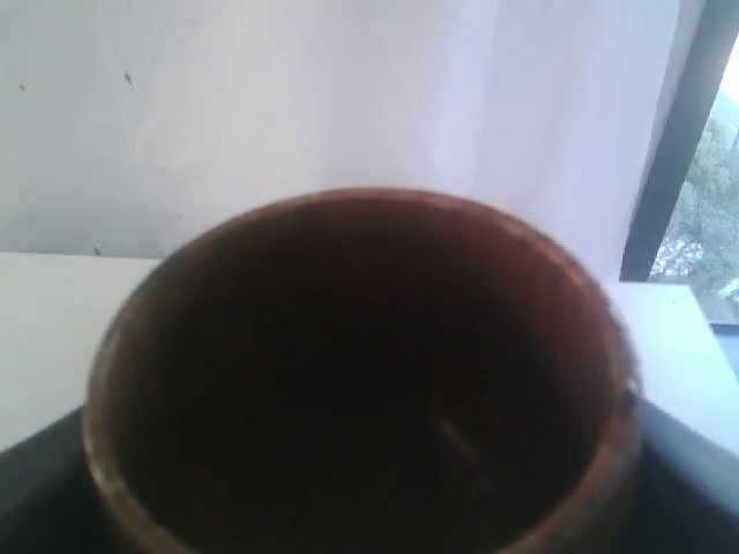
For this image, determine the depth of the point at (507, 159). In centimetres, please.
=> Somewhere near 51.2cm.
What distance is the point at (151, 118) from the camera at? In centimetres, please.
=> The depth is 52.5cm.
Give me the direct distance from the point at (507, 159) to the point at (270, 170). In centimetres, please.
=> Just about 22.0cm.
